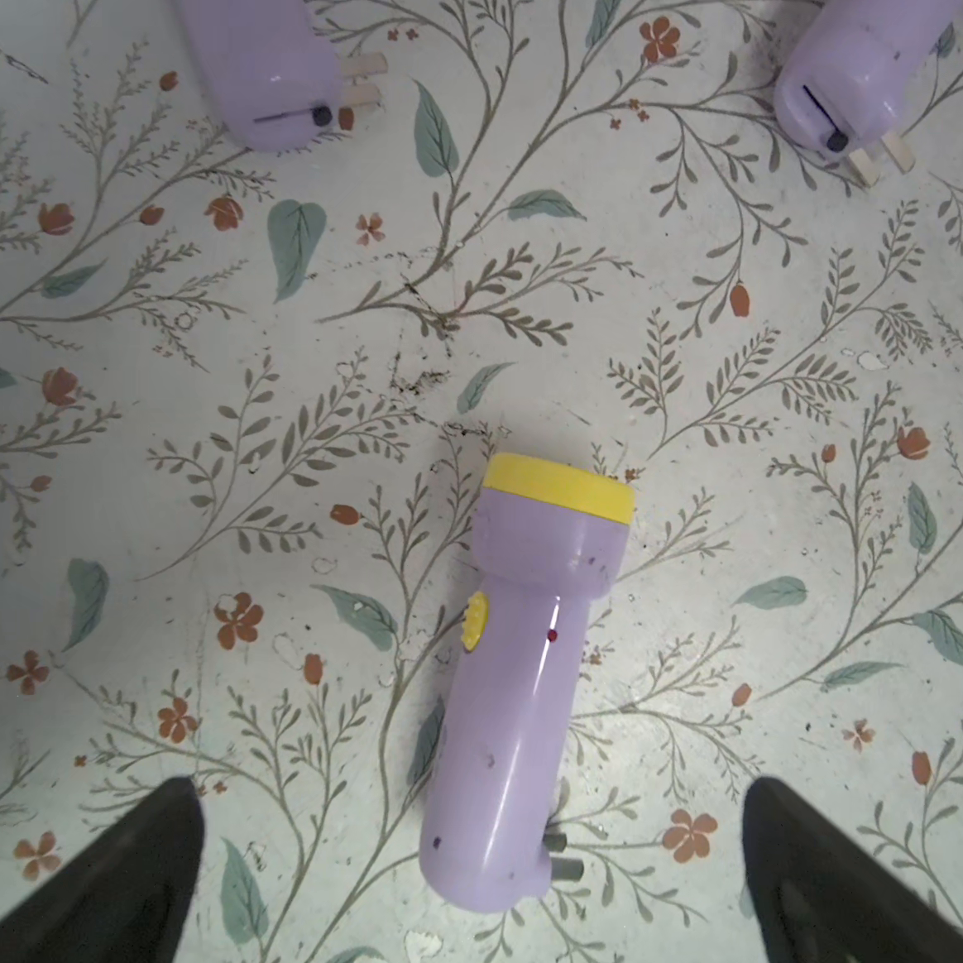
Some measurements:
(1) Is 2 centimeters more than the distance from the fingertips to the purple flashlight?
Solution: No
